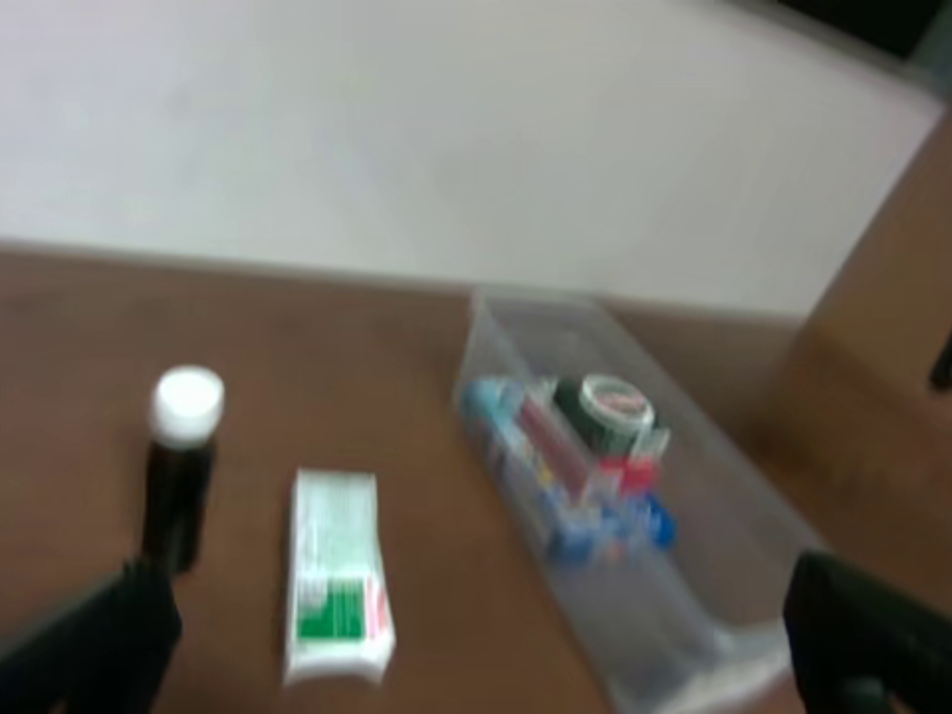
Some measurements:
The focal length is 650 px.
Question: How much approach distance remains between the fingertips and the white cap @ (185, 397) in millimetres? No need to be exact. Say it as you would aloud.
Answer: one hundred eighty-seven millimetres

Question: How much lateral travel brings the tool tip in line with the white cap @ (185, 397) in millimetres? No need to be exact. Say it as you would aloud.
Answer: one hundred twenty-nine millimetres left

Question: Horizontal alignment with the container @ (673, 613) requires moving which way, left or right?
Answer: right

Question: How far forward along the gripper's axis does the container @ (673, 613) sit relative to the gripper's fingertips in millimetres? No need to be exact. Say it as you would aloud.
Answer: one hundred sixty millimetres

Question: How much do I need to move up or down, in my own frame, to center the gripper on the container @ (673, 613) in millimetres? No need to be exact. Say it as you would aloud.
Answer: one hundred eighty-two millimetres down

